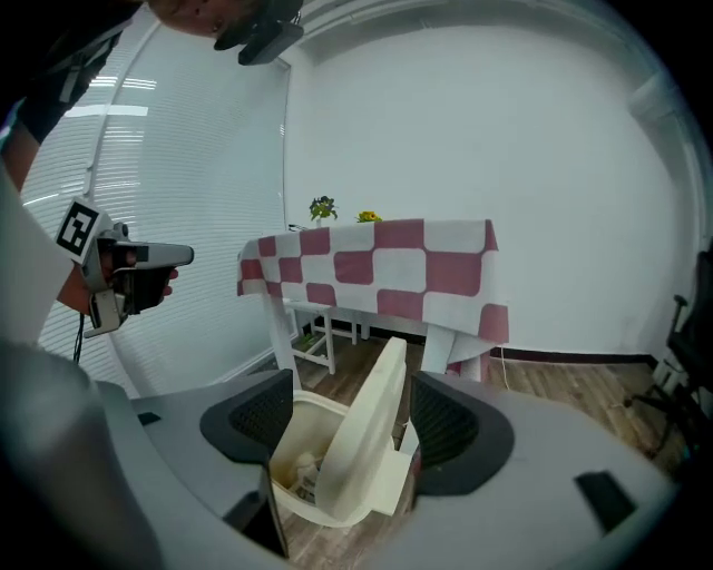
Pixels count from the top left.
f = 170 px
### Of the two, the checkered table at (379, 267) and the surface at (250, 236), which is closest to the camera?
checkered table at (379, 267)

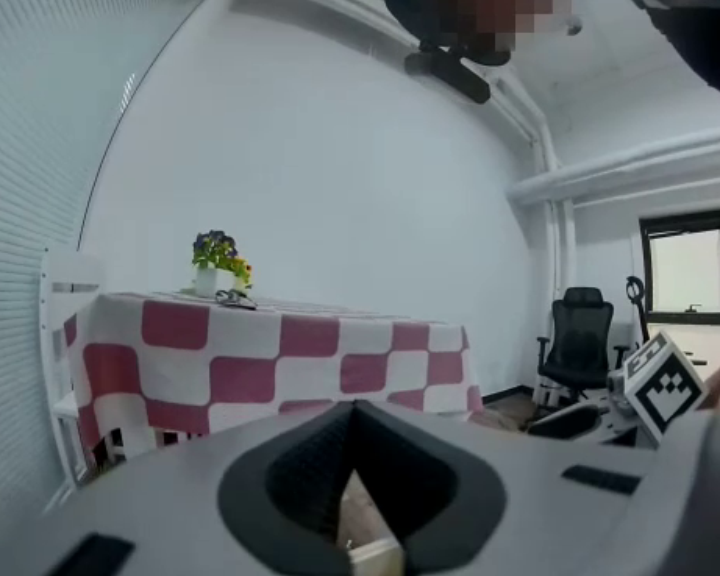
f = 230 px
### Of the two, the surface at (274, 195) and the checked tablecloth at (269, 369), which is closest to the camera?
checked tablecloth at (269, 369)

